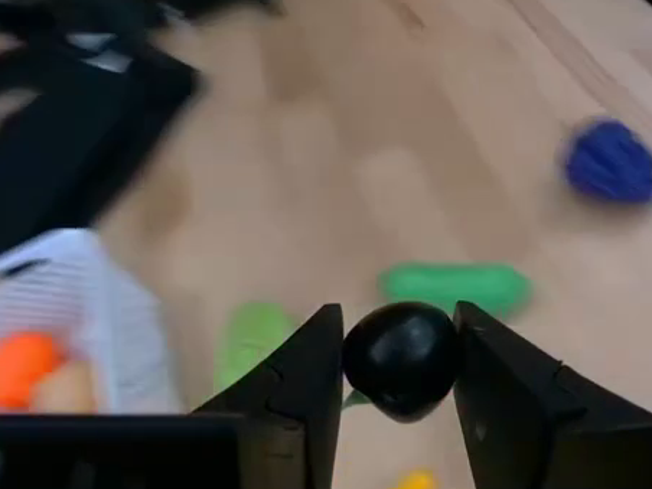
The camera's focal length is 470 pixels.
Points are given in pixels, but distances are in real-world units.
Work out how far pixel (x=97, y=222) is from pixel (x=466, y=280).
Approximately 326 millimetres.
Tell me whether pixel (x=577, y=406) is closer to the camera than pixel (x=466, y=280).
Yes
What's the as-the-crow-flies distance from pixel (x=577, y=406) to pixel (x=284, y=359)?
Around 43 millimetres.
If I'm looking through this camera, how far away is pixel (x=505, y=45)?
I'd say 394 millimetres.
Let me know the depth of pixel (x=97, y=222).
Its depth is about 424 millimetres.
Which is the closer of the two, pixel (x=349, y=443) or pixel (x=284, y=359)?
It's pixel (x=284, y=359).
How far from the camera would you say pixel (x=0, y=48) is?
The depth is 620 millimetres.
